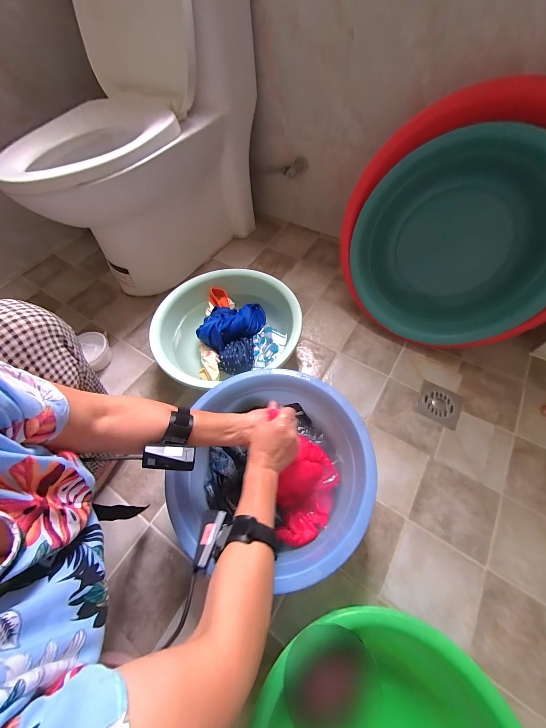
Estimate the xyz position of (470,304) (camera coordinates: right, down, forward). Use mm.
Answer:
(555, -166, 764)

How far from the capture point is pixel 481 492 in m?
0.572

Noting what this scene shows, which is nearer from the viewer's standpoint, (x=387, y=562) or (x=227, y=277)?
(x=387, y=562)

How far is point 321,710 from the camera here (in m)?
0.365

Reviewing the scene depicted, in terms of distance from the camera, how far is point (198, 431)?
0.431 metres

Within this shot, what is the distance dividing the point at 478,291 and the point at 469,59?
19.90 inches

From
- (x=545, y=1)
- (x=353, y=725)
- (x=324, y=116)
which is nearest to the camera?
(x=353, y=725)

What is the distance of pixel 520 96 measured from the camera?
492 mm

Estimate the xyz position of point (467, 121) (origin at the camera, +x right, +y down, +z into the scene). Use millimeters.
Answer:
(394, -491, 550)

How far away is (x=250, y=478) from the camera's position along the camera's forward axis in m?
0.410

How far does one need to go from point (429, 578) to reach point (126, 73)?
1.778 meters

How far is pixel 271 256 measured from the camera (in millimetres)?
1020

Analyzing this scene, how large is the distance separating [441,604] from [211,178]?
118.7cm

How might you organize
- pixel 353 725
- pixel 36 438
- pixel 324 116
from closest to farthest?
pixel 36 438, pixel 353 725, pixel 324 116

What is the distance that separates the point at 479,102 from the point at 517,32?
5.28 inches

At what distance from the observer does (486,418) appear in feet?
2.155

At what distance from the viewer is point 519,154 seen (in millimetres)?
562

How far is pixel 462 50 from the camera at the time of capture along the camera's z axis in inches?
22.04

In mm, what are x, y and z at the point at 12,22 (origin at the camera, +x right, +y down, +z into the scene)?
(-798, -1047, 832)

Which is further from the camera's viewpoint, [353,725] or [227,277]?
[227,277]

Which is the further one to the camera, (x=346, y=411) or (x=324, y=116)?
(x=324, y=116)

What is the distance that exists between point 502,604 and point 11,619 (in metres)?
0.704

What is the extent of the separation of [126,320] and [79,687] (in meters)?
0.878
